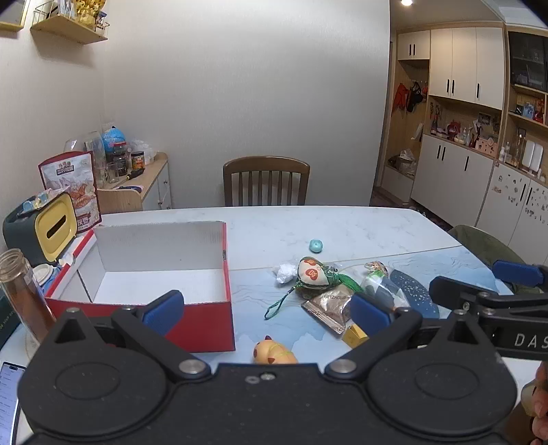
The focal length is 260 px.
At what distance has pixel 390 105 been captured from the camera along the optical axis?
8.890ft

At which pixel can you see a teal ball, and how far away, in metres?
[316, 246], 0.582 metres

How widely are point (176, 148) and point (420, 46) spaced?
2.833 meters

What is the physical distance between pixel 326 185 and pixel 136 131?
113.8 centimetres

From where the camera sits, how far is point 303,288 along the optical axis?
0.449 m

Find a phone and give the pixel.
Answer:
[9, 394]

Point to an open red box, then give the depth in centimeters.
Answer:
[206, 318], 29.9 centimeters

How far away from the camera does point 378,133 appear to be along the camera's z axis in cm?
141.4

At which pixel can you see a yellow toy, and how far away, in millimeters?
(274, 353), 298 millimeters

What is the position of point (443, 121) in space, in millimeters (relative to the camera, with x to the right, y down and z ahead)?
(1983, -1277, 2196)

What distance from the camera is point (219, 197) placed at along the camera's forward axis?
1418 mm

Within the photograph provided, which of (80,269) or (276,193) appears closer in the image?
(80,269)

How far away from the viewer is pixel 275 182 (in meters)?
1.368

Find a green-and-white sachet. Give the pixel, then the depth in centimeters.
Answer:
(310,274), 42.8 centimeters

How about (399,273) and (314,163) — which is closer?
(399,273)

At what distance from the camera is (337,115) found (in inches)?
51.81

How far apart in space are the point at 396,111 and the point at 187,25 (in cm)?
279.3

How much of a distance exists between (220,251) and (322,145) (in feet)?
3.693

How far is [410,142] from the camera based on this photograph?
8.746 ft

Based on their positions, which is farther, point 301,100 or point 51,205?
point 301,100

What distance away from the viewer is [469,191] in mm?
1798

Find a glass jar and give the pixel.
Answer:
(21, 291)

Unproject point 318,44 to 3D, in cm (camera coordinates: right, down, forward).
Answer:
(26.9, -103.0, 109.1)
